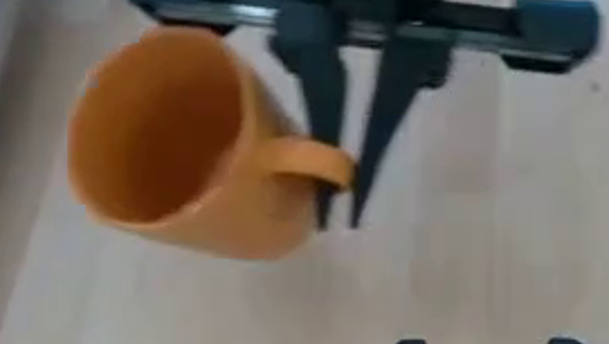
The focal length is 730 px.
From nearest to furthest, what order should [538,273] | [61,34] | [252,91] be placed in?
[252,91]
[538,273]
[61,34]

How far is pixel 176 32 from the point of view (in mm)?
312

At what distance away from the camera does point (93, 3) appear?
0.57 meters

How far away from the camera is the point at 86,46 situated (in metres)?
0.55

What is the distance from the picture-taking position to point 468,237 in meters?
0.43

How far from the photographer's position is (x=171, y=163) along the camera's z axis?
350 mm

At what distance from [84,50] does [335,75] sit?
301mm

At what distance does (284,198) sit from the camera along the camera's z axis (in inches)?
12.40

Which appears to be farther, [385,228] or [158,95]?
[385,228]

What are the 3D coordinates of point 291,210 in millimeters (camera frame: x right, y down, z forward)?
(-5, 17, 322)

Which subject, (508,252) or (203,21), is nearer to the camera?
(203,21)

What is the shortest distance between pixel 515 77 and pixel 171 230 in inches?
11.31

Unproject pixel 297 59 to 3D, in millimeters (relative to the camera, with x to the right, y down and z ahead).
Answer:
(-2, -44, 298)

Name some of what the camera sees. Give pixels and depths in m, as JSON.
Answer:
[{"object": "orange mug", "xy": [169, 142], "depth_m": 0.347}]

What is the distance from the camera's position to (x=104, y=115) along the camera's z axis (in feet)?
1.07

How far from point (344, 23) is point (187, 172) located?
0.11 m

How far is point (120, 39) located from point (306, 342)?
0.27 m

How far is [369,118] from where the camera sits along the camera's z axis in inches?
11.95
